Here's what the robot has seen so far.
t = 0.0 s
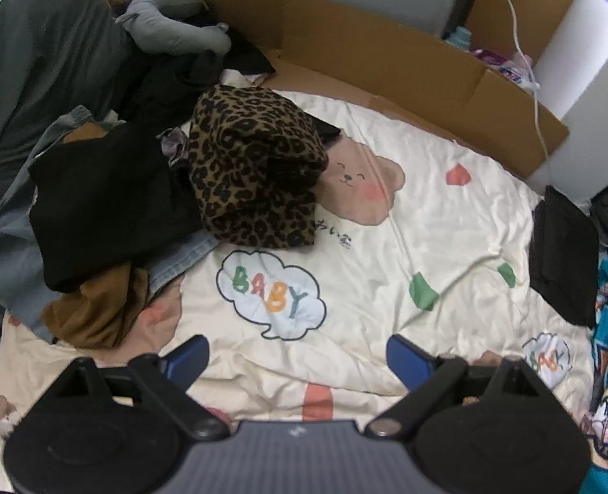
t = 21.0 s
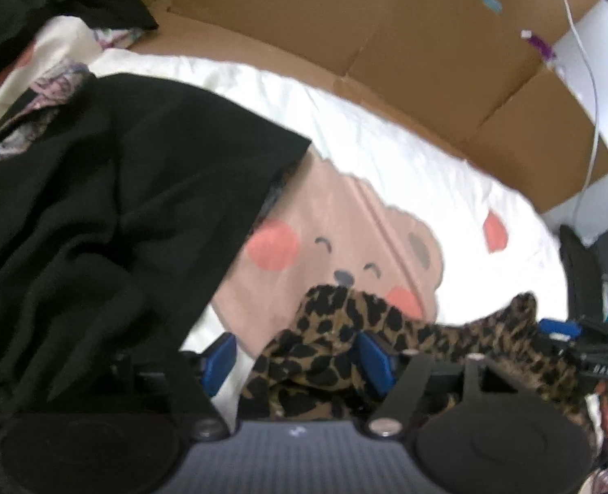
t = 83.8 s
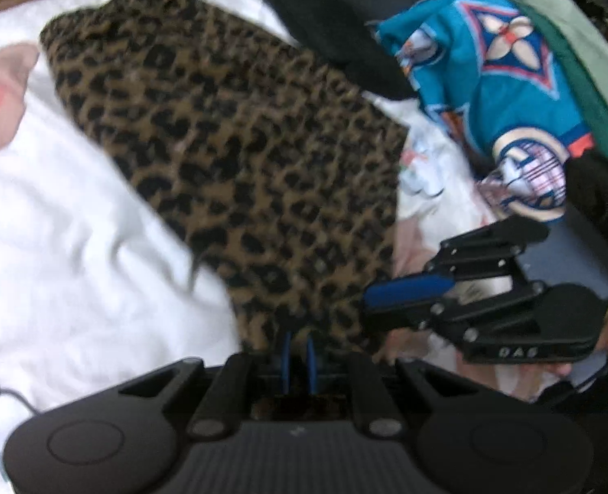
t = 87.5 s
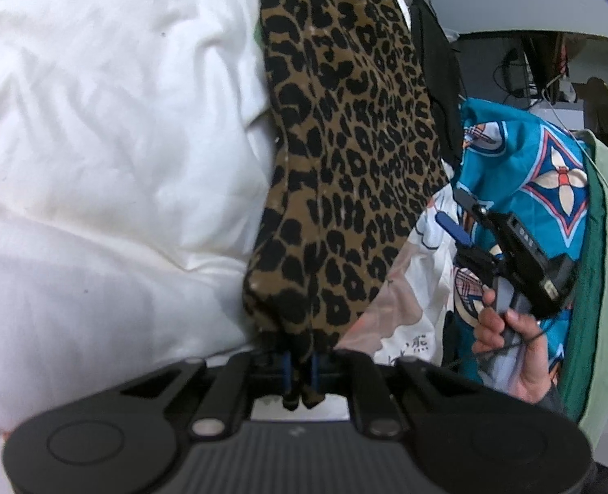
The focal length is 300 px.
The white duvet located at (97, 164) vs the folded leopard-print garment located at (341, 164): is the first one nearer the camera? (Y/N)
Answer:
Y
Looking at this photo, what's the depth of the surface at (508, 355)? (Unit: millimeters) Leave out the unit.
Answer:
299
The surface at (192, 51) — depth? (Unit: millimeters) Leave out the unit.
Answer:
112
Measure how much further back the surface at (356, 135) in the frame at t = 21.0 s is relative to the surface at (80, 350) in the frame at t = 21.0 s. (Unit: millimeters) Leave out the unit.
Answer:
197
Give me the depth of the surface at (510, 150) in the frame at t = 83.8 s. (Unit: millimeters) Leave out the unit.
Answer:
375
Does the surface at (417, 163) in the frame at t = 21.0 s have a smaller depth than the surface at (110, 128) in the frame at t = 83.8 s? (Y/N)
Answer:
N
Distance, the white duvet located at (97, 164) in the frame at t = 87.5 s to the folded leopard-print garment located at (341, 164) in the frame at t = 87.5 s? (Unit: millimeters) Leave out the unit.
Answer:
152
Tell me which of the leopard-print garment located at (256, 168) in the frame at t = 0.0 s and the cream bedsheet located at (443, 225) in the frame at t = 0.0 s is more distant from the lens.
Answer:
cream bedsheet
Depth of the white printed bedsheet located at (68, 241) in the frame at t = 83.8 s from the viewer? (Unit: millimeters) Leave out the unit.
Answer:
134
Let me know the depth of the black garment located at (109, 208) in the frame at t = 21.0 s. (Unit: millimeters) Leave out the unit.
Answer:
143
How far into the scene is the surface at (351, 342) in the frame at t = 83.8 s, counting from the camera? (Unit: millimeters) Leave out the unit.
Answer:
201
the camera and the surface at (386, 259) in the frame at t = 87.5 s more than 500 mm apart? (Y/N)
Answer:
N
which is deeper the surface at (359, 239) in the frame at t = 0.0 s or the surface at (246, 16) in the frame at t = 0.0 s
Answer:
surface at (246, 16) in the frame at t = 0.0 s
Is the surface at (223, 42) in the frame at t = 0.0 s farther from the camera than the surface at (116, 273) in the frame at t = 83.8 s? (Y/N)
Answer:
Y
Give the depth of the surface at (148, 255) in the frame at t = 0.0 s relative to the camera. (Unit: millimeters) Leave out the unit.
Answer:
422
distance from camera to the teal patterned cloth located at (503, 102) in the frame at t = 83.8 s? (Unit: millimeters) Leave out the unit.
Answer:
363
